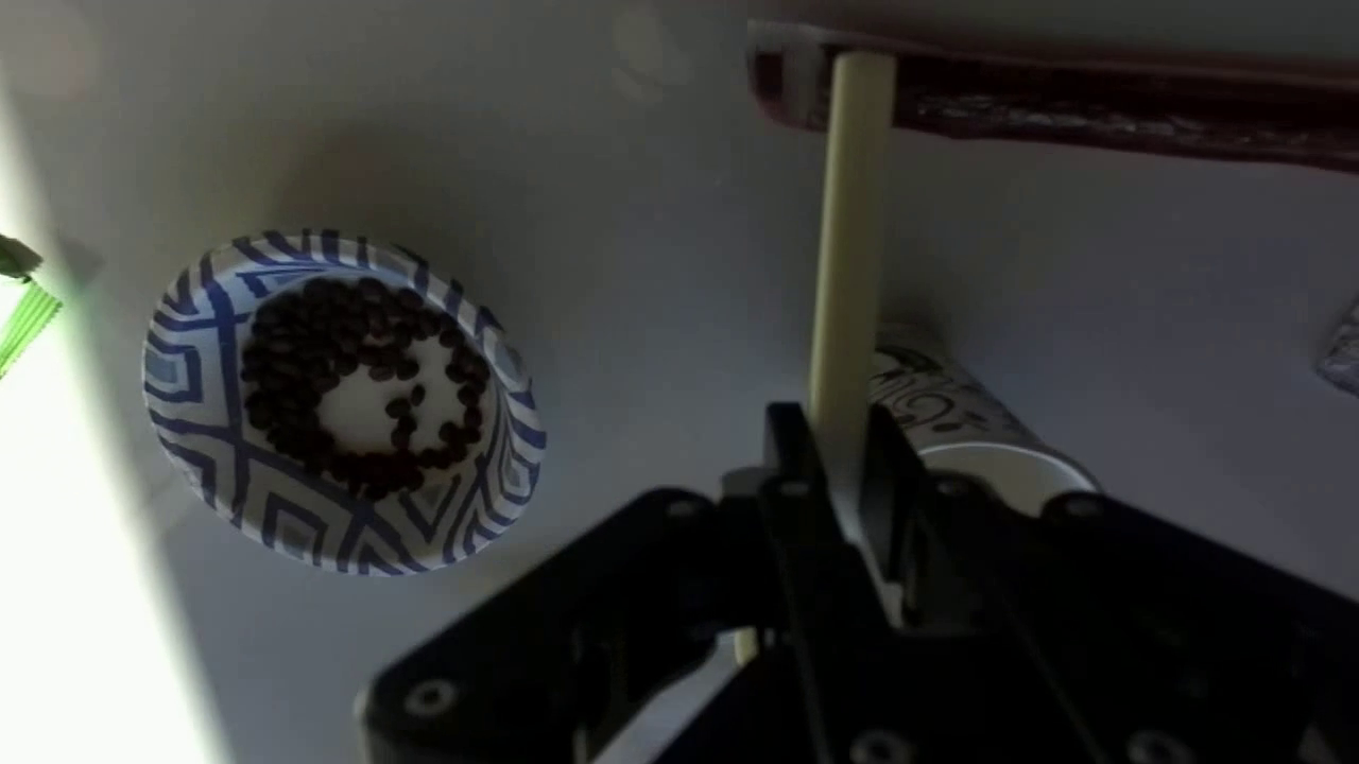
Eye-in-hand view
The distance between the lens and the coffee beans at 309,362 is 12.2 inches.
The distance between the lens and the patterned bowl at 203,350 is 11.3 inches.
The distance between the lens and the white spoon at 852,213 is 6.0 inches.
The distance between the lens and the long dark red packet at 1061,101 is 10.0 inches.
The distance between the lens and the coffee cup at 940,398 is 8.7 inches.
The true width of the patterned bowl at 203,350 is 5.6 inches.
